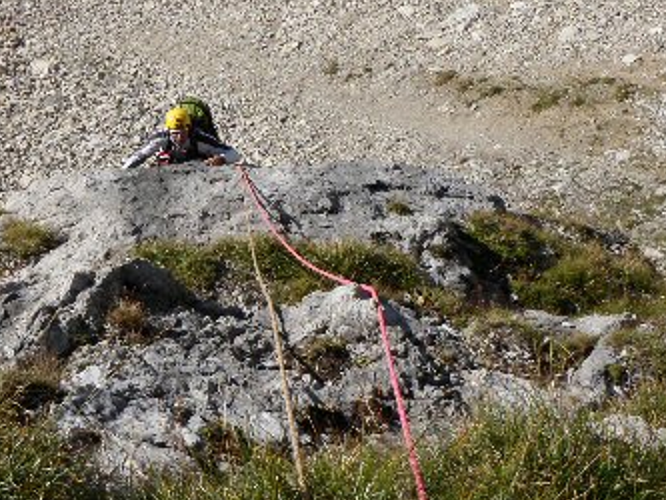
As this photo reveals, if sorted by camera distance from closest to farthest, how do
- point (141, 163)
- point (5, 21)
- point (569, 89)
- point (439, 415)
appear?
point (439, 415) → point (141, 163) → point (569, 89) → point (5, 21)

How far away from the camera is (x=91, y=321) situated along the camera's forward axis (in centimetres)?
818

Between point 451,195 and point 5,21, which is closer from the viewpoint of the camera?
point 451,195

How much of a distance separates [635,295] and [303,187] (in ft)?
14.4

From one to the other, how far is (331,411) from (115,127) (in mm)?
12961

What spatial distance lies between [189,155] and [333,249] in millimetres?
3468

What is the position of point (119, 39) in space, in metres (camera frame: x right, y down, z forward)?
(-4.89, -4.82, 22.25)

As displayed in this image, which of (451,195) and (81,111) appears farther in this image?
(81,111)

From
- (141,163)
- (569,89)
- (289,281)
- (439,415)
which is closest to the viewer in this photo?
(439,415)

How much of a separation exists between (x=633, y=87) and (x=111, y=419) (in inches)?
571

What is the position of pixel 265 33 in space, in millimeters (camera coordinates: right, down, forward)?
(-1543, -4903, 22142)

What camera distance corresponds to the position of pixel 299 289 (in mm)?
10348

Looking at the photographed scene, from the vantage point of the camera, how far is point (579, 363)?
9.77 metres

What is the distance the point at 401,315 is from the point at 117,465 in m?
3.85

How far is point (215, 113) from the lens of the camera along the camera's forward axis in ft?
64.5

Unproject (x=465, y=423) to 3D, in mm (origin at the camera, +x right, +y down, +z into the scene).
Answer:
(866, 1140, 6584)

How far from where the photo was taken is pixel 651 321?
10.9 m

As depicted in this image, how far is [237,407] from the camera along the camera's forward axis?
23.9 feet

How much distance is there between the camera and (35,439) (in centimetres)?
568

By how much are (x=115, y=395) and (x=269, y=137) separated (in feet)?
40.4

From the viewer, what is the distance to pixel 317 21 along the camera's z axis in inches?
877

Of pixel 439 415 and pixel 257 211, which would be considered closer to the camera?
pixel 439 415

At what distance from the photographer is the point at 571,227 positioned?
1419 cm
